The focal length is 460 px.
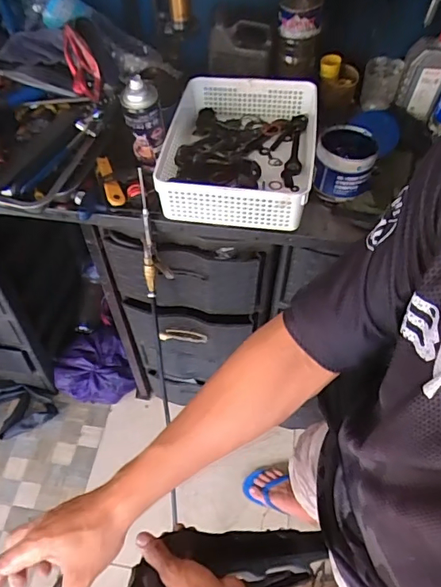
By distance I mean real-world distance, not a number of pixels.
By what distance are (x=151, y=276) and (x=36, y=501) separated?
91.1 cm

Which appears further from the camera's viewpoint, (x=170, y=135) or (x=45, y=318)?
(x=45, y=318)

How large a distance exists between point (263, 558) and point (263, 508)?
81.7cm

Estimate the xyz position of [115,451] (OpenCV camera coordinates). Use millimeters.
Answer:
(-316, 474, 1375)

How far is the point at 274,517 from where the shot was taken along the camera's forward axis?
131.4 cm

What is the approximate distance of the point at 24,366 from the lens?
54.37 inches

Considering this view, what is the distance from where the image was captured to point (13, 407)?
1.49 m

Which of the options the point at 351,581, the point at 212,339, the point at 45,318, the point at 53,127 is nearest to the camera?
the point at 351,581

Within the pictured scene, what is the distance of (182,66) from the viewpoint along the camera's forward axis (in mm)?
965

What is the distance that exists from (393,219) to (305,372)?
0.552 feet

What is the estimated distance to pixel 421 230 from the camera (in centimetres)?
30.5

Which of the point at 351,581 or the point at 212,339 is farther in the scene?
the point at 212,339

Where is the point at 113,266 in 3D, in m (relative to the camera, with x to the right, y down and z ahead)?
(-0.219, -0.054, 0.944)

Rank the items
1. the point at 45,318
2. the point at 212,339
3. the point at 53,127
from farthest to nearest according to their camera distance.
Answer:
the point at 45,318, the point at 212,339, the point at 53,127

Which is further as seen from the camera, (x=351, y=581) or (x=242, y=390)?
(x=351, y=581)

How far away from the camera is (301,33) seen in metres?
0.84

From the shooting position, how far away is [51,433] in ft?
4.77

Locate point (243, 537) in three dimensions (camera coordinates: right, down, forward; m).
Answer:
(0.029, 0.312, 0.587)

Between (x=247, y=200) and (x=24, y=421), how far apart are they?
3.676ft

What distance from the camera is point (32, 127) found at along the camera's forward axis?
82.4 cm

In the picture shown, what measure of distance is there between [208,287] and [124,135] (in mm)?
335

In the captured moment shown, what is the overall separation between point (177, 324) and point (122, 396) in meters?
0.57

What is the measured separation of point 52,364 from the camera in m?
1.45
